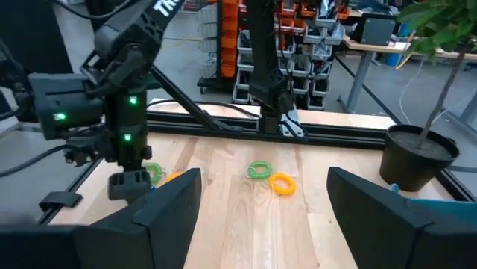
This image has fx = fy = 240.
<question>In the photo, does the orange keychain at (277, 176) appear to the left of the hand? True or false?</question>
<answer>false</answer>
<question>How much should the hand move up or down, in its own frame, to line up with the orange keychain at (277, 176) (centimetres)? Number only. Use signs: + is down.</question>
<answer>19.3</answer>
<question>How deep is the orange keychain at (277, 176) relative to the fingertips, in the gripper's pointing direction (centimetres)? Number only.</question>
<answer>33.3</answer>
